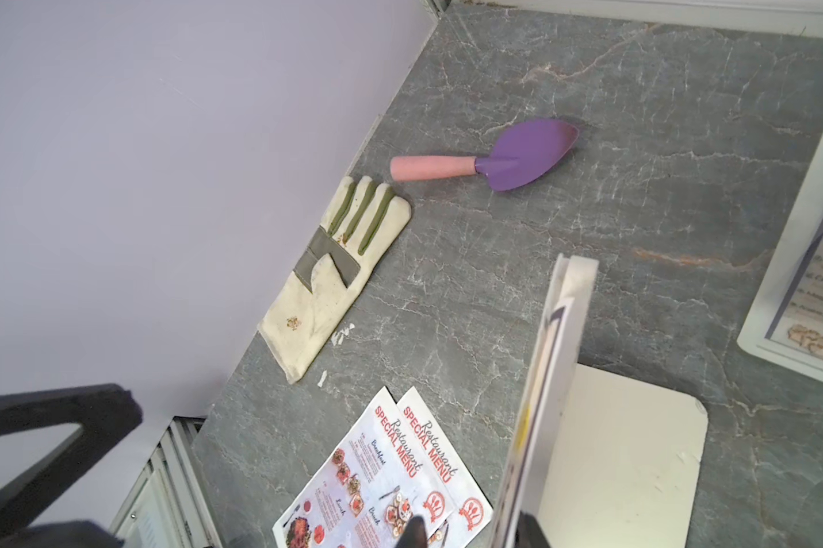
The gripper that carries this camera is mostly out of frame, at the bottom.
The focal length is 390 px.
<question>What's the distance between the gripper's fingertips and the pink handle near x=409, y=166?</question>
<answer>402 mm</answer>
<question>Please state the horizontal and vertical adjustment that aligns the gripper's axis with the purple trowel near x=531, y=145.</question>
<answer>Right by 60 mm, up by 62 mm</answer>
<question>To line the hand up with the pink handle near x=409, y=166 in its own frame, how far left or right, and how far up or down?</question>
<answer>Left by 69 mm, up by 39 mm</answer>
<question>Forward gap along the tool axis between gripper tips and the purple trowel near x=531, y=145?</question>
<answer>352 mm</answer>
